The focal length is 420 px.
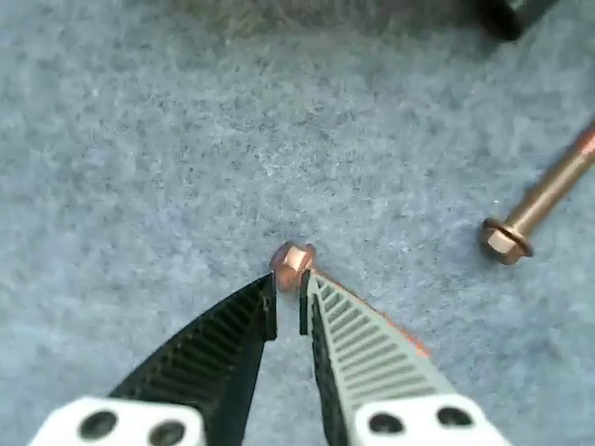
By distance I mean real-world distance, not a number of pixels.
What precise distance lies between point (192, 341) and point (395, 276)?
0.087 meters

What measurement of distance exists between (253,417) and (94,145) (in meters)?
0.117

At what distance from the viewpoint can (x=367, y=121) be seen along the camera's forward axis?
0.144 metres

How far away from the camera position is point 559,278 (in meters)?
0.162

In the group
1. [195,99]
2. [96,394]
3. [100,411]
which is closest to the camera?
[100,411]

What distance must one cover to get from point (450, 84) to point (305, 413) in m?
0.134

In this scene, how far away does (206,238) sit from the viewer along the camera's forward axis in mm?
149

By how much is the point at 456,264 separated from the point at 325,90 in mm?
80

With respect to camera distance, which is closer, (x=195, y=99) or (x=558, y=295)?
(x=195, y=99)

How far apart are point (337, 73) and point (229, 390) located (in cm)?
10.3

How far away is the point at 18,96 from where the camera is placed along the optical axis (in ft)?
0.446

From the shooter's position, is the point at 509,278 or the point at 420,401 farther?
the point at 509,278

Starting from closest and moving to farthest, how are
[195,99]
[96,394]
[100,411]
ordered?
[100,411]
[195,99]
[96,394]

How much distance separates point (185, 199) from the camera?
0.146m

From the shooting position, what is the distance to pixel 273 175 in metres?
0.146

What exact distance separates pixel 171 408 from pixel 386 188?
0.338ft

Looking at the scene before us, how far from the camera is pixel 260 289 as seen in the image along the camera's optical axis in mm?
120

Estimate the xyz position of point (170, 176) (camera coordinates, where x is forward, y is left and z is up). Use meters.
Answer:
(0.144, 0.041, 0.014)

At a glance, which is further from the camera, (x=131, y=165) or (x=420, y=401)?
(x=131, y=165)

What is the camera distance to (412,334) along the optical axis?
6.43 inches

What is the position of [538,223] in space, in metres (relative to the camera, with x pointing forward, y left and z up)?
(0.146, -0.086, -0.002)

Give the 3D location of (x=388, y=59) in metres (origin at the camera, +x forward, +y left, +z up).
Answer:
(0.140, -0.032, 0.053)

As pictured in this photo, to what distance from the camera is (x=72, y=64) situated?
0.442 feet
